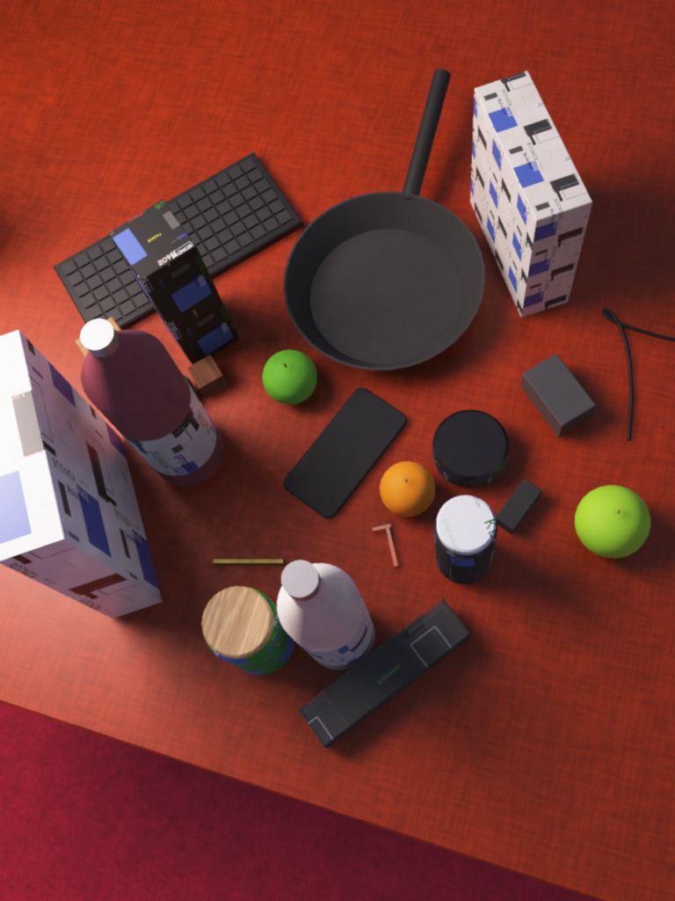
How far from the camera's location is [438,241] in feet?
3.851

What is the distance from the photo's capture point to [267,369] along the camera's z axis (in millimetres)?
1093

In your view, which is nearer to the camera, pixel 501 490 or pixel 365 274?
pixel 501 490

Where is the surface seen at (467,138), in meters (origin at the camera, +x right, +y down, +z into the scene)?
(0.168, -0.405, 1.229)

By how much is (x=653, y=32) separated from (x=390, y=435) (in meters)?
0.662

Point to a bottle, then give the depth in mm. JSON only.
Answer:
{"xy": [325, 614], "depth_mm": 815}

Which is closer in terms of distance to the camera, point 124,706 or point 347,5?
point 124,706

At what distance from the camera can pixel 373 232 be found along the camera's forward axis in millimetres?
1193

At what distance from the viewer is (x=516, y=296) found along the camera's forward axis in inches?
44.26

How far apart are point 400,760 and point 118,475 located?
0.436 meters

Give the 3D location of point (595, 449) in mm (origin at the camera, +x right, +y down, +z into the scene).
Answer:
(292, -1, 1072)

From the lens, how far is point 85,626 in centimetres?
106.9

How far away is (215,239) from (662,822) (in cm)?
83.6

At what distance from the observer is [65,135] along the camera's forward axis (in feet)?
4.272

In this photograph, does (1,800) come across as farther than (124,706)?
Yes

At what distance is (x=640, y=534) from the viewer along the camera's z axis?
97.6cm

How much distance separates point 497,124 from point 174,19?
60.8 centimetres

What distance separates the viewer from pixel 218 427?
3.715 feet
